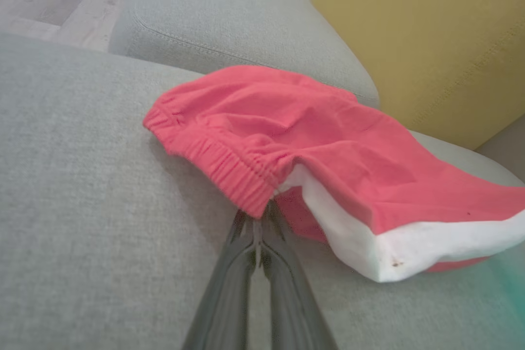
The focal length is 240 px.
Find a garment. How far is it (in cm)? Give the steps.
Pixel: (277, 132)
Edge pixels: (159, 97), (505, 249)
Apparent size = √((505 - 159)² + (249 - 97)²) = 378 px
Actual size ≈ 25.2 cm
Depth = focal length · actual size / apparent size = 240 · 25.2 / 378 = 16.0 cm
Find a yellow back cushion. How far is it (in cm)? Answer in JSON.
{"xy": [463, 59], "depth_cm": 44.3}
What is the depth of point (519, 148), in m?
0.570
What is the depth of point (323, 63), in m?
0.466
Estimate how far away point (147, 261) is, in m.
0.110
